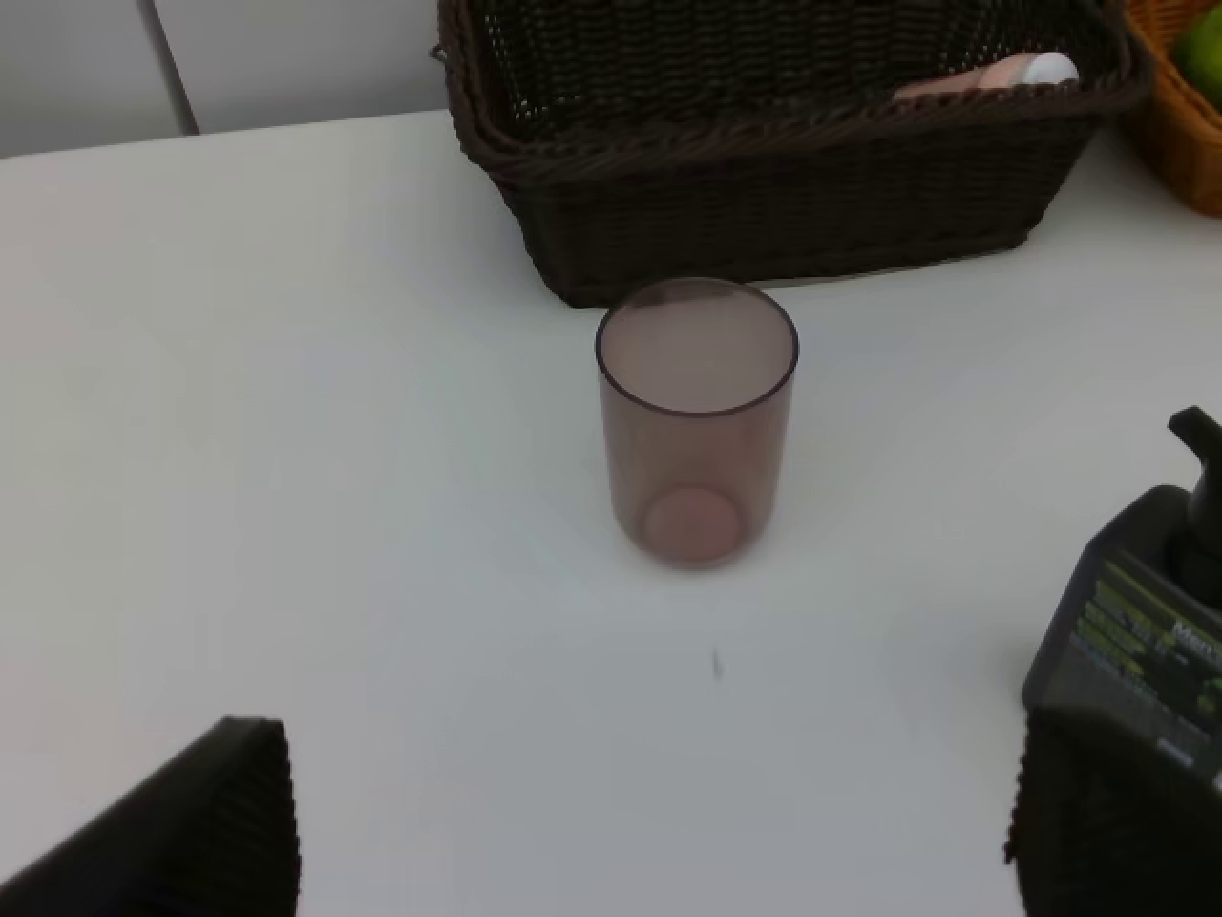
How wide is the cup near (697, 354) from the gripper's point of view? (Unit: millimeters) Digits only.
64

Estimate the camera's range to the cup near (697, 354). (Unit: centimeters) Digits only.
43.0

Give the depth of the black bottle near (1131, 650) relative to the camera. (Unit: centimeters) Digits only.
34.8

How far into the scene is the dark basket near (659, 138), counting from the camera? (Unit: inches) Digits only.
18.4

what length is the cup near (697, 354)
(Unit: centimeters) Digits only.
10.9

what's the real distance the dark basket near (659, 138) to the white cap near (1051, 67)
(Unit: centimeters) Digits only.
18.4

